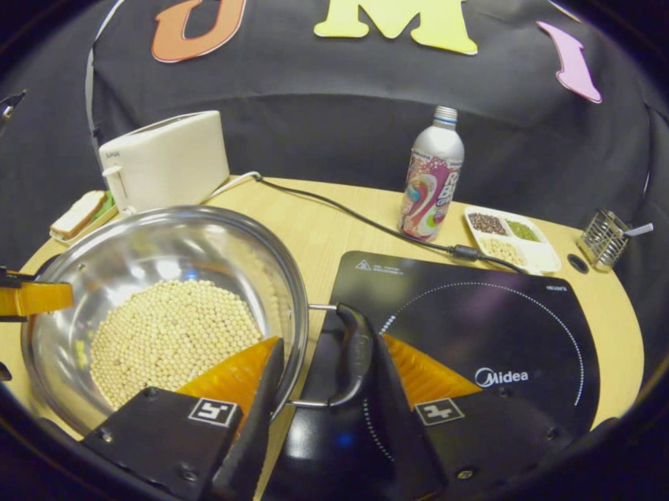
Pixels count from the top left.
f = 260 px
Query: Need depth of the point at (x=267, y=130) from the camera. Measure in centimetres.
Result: 51.3 centimetres
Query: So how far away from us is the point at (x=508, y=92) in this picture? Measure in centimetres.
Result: 36.2 centimetres
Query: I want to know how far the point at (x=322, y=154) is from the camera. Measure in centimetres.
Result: 54.9 centimetres
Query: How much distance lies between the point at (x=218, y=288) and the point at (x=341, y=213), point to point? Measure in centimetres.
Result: 23.9 centimetres
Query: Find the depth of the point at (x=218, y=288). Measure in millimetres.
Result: 220 millimetres
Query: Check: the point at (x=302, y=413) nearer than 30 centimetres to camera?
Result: yes
